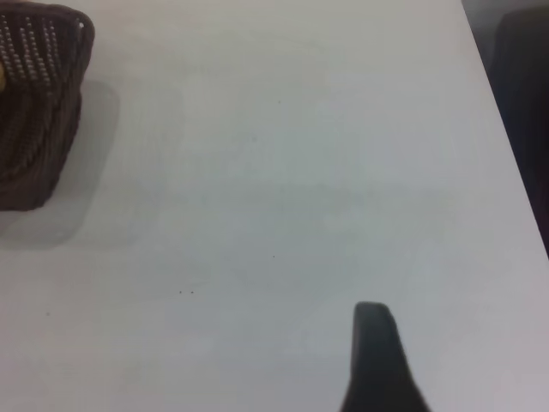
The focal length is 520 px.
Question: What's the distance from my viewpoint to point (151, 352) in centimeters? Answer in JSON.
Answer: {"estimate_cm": 42.4}

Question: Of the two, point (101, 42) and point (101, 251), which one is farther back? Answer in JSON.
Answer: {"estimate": "point (101, 42)"}

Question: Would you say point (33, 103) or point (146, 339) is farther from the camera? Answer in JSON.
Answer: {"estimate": "point (33, 103)"}

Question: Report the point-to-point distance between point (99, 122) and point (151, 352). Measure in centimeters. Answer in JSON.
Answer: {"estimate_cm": 24.8}

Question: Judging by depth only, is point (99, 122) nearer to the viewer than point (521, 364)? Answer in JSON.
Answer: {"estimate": false}

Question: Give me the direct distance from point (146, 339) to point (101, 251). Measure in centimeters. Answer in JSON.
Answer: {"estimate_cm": 9.2}

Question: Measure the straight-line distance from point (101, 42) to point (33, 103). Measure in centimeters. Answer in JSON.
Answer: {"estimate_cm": 12.4}

